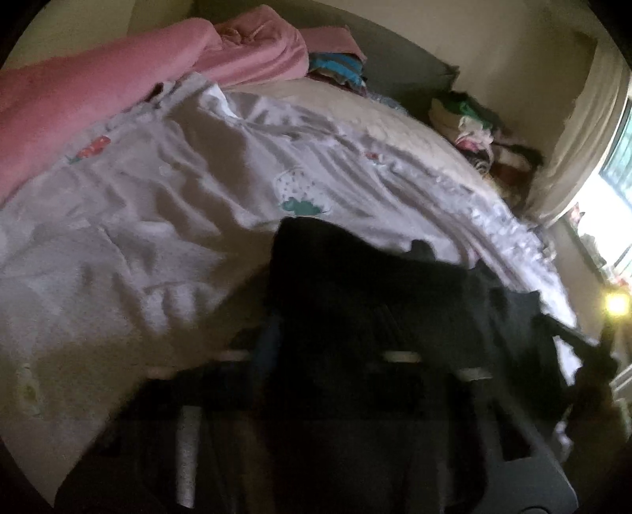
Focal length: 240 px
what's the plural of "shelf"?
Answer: The plural of "shelf" is "shelves".
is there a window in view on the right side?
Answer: Yes, part of a bright window shows at the right edge.
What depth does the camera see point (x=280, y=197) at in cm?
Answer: Around 20.7 cm.
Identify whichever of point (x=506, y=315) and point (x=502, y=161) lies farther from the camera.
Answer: Point (x=502, y=161).
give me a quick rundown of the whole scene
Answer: The camera looks across a bed with a pale printed sheet and a rolled pink blanket at the upper left. A black piece of fabric is at the gripper in the foreground. Folded clothes are piled near the far corner, beside a curtain and a bright window.
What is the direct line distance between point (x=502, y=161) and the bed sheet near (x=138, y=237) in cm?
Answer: That's roughly 194.2 cm.
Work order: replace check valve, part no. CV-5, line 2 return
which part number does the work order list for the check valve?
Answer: The work order lists part number CV-5.
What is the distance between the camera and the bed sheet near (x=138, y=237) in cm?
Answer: Approximately 12.5 cm.
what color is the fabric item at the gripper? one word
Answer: Black
